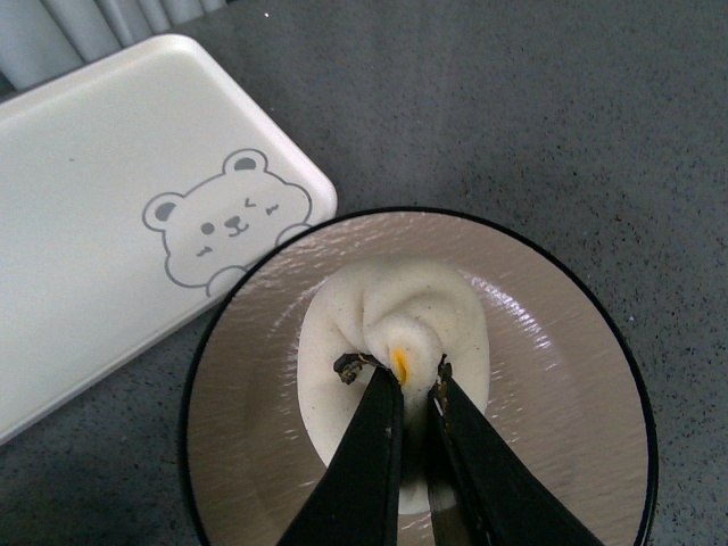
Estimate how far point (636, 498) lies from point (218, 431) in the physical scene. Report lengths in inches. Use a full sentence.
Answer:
The estimated distance from point (636, 498) to point (218, 431) is 7.4 in.
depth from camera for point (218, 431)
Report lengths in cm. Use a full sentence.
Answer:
From the viewpoint of this photo, point (218, 431) is 21.7 cm away.
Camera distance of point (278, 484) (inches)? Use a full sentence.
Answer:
Point (278, 484) appears at a camera distance of 8.5 in.
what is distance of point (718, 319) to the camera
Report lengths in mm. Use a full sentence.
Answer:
The distance between the lens and point (718, 319) is 286 mm.
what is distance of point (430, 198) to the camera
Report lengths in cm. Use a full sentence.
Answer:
Point (430, 198) sits 33.8 cm from the camera.
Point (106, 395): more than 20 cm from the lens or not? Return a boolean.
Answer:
True
